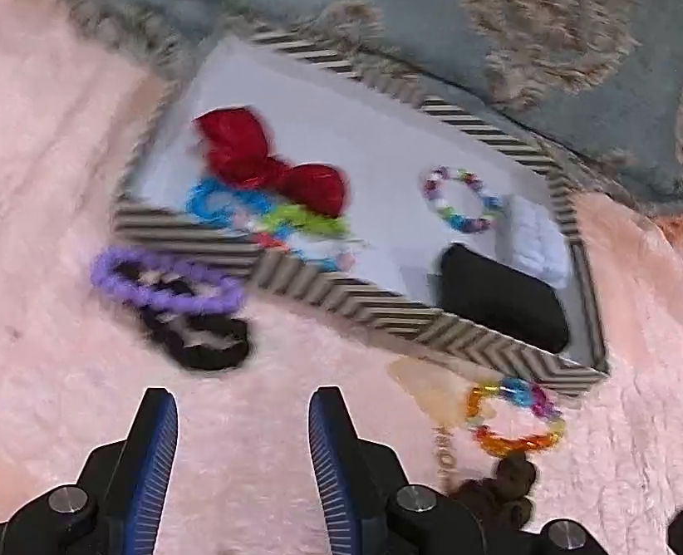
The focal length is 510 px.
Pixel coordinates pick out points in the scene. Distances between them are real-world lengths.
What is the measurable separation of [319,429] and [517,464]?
17.7 cm

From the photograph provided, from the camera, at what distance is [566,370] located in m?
0.305

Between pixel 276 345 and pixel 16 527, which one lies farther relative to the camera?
pixel 276 345

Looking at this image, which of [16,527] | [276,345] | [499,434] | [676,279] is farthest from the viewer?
[676,279]

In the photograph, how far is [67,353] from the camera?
20.1cm

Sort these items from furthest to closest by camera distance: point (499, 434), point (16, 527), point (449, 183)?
point (449, 183) → point (499, 434) → point (16, 527)

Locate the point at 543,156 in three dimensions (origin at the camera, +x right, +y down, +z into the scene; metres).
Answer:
(0.193, -0.110, 0.445)

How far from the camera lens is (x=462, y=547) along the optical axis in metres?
0.069

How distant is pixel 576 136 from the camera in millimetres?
494

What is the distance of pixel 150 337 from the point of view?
22.5 cm

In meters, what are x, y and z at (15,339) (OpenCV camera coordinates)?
(-0.141, 0.028, 0.189)

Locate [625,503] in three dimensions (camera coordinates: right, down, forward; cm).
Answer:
(20.6, 15.3, 29.3)

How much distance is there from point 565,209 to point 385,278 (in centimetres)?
20.7

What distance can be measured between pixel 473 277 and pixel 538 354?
2.47 inches

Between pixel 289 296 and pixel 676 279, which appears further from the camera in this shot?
pixel 676 279

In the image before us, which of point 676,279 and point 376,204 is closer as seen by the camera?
point 376,204

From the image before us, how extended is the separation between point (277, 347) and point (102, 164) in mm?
150

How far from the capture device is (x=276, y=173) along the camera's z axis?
304mm

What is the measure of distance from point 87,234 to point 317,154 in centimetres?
17.6

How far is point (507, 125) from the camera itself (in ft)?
1.565

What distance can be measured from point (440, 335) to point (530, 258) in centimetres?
11.2

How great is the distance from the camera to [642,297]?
18.28 inches

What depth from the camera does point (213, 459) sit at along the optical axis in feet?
0.682
